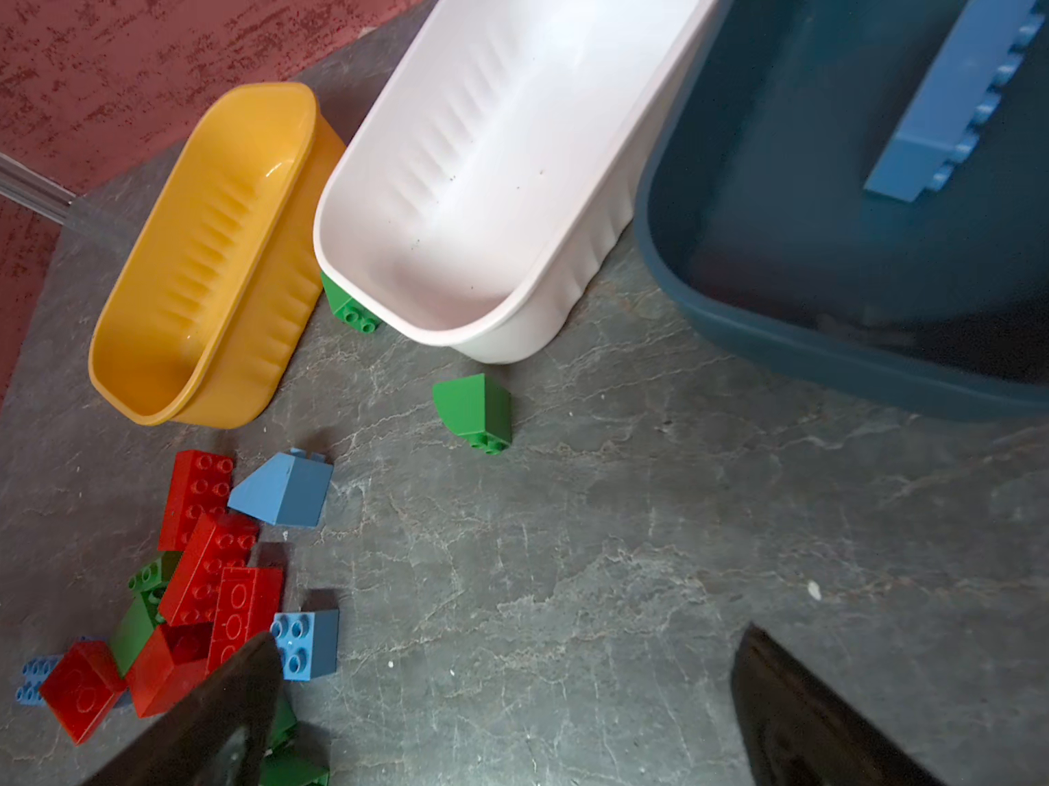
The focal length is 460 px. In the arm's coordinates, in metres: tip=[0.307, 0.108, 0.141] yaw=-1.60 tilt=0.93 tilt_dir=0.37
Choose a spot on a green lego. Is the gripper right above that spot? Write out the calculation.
Green lego: at (474, 403)
Spot straight below the gripper: (631, 620)
Gap right in the picture ≈ -0.061 m
Gap up in the picture ≈ 0.093 m
Picture right, in the arm's axes = (cos(yaw), sin(yaw)) = (cos(-1.60), sin(-1.60)) = (-0.029, -1.000)
Picture up, in the arm's axes = (-sin(yaw), cos(yaw)) = (1.000, -0.029)
Move = gap right × picture right + gap up × picture up = -0.061 × (-0.029, -1.000) + 0.093 × (1.000, -0.029) = (0.095, 0.058) m
Goal = tip + move = (0.307, 0.108) + (0.095, 0.058) = (0.402, 0.166) m
Distance to move = √(0.095² + 0.058²) = 0.111 m
Lined up (within 0.02 m)? 0.111 ≥ 0.02, so no
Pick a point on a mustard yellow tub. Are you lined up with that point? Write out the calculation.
Mustard yellow tub: at (236, 312)
Spot straight below the gripper: (631, 620)
Gap right in the picture ≈ -0.216 m
Gap up in the picture ≈ 0.166 m
Picture right, in the arm's axes = (cos(yaw), sin(yaw)) = (cos(-1.60), sin(-1.60)) = (-0.029, -1.000)
Picture up, in the arm's axes = (-sin(yaw), cos(yaw)) = (1.000, -0.029)
Move = gap right × picture right + gap up × picture up = -0.216 × (-0.029, -1.000) + 0.166 × (1.000, -0.029) = (0.172, 0.211) m
Goal = tip + move = (0.307, 0.108) + (0.172, 0.211) = (0.479, 0.319) m
Distance to move = √(0.172² + 0.211²) = 0.272 m
Lined up (within 0.02 m)? 0.272 ≥ 0.02, so no
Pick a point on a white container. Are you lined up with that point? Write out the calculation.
White container: at (478, 198)
Spot straight below the gripper: (631, 620)
Gap right in the picture ≈ -0.072 m
Gap up in the picture ≈ 0.237 m
Picture right, in the arm's axes = (cos(yaw), sin(yaw)) = (cos(-1.60), sin(-1.60)) = (-0.029, -1.000)
Picture up, in the arm's axes = (-sin(yaw), cos(yaw)) = (1.000, -0.029)
Move = gap right × picture right + gap up × picture up = -0.072 × (-0.029, -1.000) + 0.237 × (1.000, -0.029) = (0.239, 0.065) m
Goal = tip + move = (0.307, 0.108) + (0.239, 0.065) = (0.546, 0.173) m
Distance to move = √(0.239² + 0.065²) = 0.248 m
Lined up (within 0.02 m)? 0.248 ≥ 0.02, so no
